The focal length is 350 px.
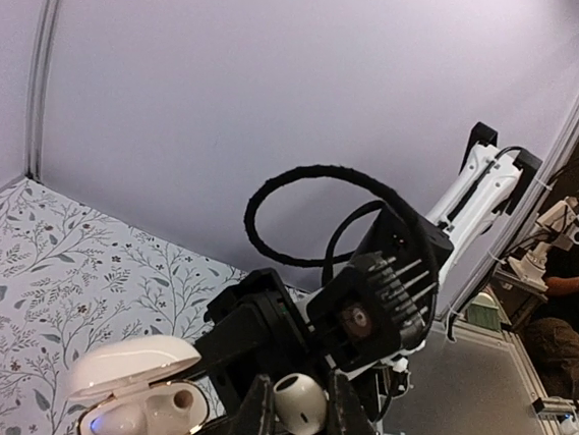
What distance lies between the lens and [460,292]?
27.38 inches

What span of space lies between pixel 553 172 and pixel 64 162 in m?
1.014

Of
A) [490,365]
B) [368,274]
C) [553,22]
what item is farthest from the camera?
[490,365]

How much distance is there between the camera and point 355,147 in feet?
1.920

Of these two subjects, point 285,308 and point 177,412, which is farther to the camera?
point 285,308

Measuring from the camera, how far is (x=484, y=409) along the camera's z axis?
0.523m

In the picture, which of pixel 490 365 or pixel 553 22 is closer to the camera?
pixel 553 22

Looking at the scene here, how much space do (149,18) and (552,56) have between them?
731mm

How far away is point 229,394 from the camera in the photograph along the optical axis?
0.178 m

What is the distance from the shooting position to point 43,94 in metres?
0.584

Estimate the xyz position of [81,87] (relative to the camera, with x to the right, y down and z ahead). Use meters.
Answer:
(-0.419, -0.259, 0.581)

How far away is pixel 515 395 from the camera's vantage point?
573mm

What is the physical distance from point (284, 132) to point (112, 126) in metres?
0.345

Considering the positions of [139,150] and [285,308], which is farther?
[139,150]

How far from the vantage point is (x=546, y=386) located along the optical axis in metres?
0.957

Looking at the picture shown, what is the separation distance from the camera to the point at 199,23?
1.692 ft

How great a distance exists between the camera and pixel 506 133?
1.758ft

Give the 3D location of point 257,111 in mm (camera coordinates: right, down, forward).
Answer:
(-55, -181, 576)

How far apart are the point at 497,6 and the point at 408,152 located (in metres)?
0.312

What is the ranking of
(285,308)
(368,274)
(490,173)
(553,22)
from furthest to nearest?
1. (553,22)
2. (490,173)
3. (285,308)
4. (368,274)

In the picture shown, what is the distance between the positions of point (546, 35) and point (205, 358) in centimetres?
69.6

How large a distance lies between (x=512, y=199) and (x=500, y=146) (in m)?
0.243

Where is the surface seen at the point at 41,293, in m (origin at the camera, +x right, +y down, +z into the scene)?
(-0.369, 0.114, 0.419)
